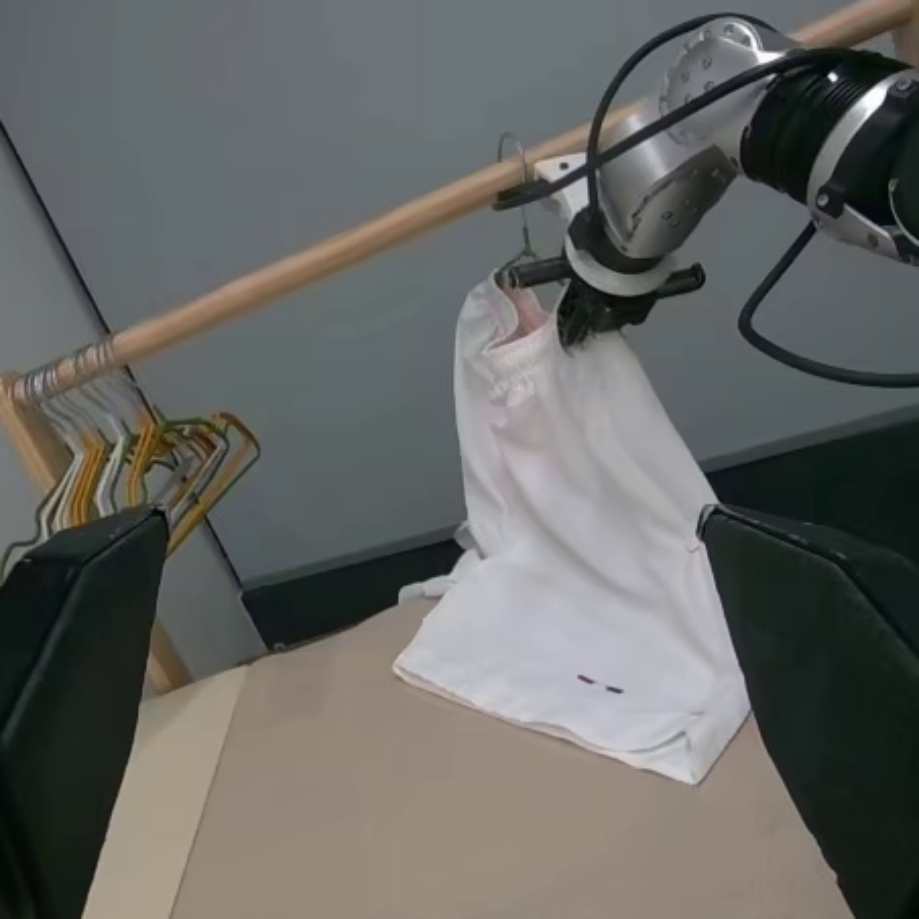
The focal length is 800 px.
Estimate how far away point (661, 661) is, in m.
0.503
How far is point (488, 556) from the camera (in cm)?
66.1
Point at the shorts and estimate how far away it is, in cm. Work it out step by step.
Position in the image: (572, 552)
Edges: (558, 736), (636, 357)
Apparent span = √((636 - 558)² + (736 - 357)²) = 387 px
Actual span ≈ 26.5 cm
Distance from the camera = focal length · actual span / apparent span = 800 · 26.5 / 387 = 54.8 cm
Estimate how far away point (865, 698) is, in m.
0.071
